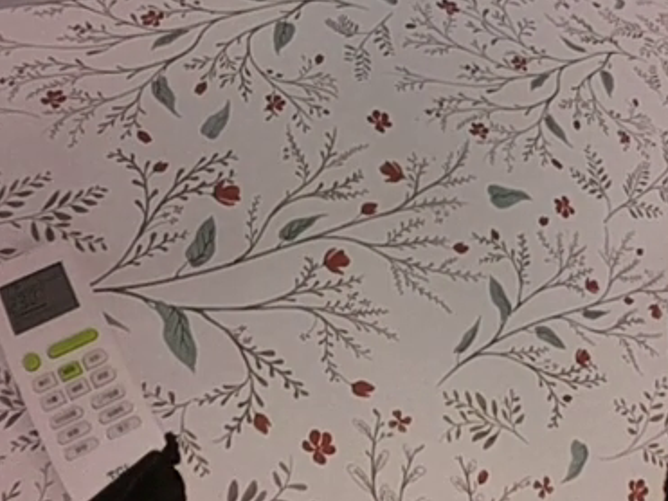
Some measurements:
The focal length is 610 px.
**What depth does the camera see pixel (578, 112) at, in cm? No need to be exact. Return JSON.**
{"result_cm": 45}

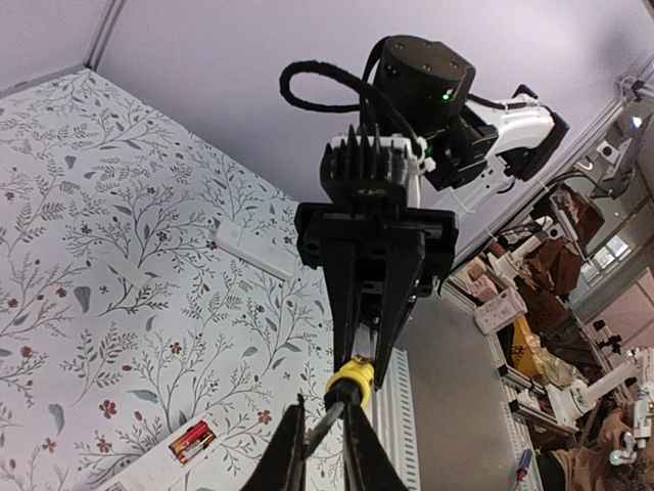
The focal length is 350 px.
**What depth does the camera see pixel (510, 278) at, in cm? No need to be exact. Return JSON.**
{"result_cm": 134}

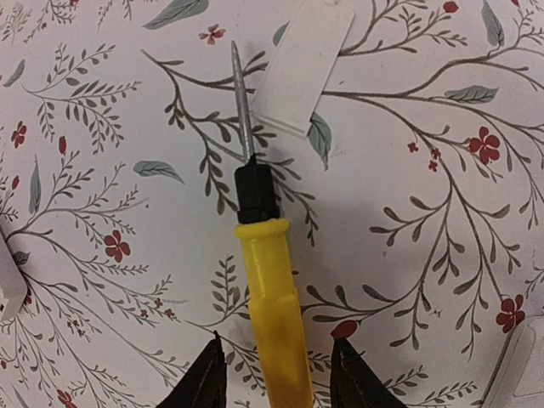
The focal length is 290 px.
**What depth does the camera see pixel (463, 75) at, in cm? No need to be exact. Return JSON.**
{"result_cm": 10}

